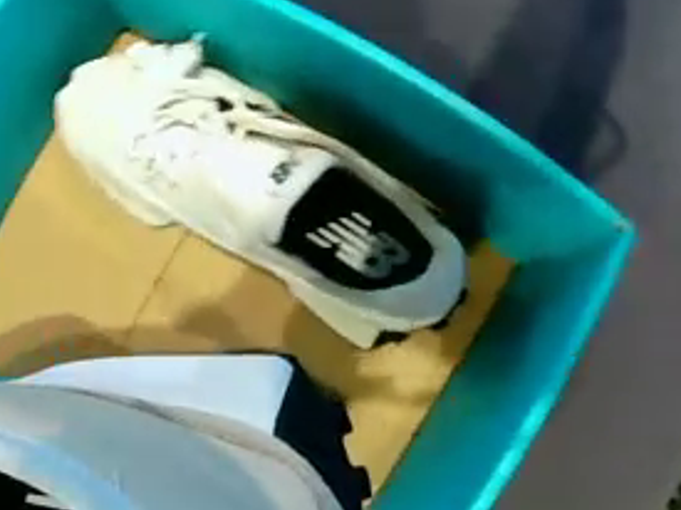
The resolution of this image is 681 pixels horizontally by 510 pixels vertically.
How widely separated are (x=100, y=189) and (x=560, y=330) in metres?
0.32

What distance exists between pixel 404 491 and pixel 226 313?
0.549 ft

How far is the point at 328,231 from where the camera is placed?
319mm

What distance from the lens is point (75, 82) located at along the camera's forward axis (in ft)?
0.99

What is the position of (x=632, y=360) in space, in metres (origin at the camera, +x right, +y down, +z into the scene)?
(0.233, 0.078, 0.366)

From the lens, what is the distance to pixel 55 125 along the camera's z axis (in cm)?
36.0

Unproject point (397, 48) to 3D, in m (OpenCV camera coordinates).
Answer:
(0.042, -0.162, 0.383)

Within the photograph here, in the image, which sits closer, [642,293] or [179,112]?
[179,112]

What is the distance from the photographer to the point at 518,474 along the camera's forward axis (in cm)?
35.1

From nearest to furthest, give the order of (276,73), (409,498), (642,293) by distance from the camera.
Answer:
1. (409,498)
2. (276,73)
3. (642,293)

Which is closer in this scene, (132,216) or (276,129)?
(276,129)

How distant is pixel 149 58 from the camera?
28.9cm

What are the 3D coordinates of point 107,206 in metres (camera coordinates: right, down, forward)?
(-0.169, -0.039, 0.355)

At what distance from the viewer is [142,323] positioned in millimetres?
347

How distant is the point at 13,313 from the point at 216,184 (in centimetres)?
21.7

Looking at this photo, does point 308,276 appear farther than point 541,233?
No

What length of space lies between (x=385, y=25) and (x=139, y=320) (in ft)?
0.94

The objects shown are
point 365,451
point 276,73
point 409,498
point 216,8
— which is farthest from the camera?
point 365,451

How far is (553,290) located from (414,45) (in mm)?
223

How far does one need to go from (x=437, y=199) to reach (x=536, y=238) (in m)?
0.08

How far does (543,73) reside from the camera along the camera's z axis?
1.273 ft

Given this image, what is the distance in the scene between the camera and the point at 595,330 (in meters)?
0.37

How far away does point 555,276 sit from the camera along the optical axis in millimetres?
284
